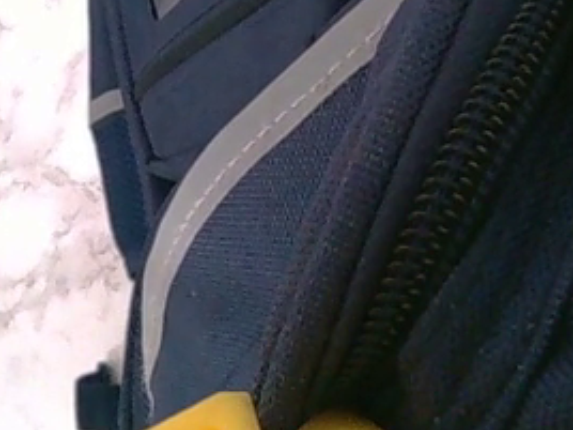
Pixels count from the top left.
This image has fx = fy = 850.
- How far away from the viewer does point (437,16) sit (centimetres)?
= 9.0
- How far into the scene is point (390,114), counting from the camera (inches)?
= 3.5
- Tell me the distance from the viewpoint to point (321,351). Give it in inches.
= 3.4
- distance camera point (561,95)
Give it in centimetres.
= 9.4
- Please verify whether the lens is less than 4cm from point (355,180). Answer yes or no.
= No
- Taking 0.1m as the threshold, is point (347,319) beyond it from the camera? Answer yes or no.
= No
